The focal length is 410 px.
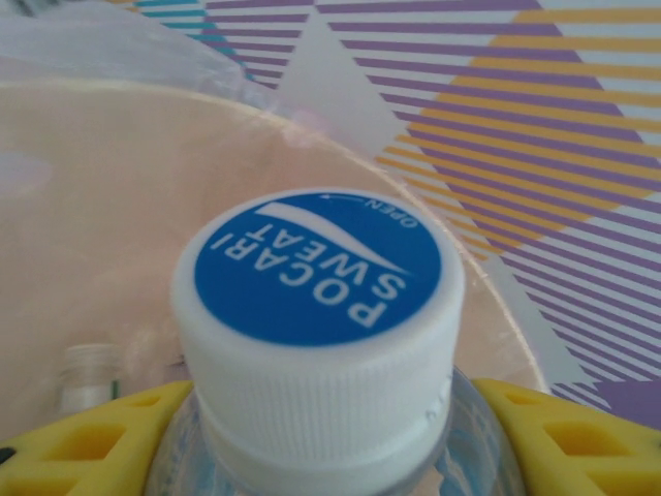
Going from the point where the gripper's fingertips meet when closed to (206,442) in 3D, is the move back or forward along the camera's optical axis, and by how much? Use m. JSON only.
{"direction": "back", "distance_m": 0.025}

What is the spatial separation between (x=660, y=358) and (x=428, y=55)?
0.597 feet

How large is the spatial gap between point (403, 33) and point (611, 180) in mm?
117

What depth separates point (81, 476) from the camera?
0.183ft

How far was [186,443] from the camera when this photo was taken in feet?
0.228

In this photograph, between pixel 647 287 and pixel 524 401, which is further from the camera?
pixel 647 287

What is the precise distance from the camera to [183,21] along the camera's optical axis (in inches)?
13.23

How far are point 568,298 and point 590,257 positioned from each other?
0.029 meters

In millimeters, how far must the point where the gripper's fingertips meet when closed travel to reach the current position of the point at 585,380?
204

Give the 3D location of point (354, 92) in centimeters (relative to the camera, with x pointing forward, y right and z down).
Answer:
(24.1, 1.7, -9.4)

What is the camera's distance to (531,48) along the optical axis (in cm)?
16.2

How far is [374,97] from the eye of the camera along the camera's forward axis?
233 millimetres

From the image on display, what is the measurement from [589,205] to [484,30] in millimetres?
88

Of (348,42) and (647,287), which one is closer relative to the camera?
(647,287)

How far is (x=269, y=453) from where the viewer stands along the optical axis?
5.8 centimetres

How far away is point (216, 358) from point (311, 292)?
0.016m

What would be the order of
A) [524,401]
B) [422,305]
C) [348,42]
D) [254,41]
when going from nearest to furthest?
1. [422,305]
2. [524,401]
3. [348,42]
4. [254,41]

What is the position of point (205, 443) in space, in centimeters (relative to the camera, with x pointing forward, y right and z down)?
(6.8, -2.0, 3.3)

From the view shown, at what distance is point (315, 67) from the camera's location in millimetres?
255

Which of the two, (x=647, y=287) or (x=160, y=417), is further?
(x=647, y=287)

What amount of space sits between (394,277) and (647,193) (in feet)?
0.510

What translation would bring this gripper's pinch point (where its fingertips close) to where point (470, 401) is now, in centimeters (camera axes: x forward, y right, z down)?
(-1.7, 2.6, -0.6)

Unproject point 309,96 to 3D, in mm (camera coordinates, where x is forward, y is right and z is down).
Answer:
(273, -11, -103)

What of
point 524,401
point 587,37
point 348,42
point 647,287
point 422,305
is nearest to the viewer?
point 422,305

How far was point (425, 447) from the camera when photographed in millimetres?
64

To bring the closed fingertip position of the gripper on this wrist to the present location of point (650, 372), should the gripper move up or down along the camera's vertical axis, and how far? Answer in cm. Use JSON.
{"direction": "down", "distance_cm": 2.5}

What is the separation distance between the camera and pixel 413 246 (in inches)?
2.62
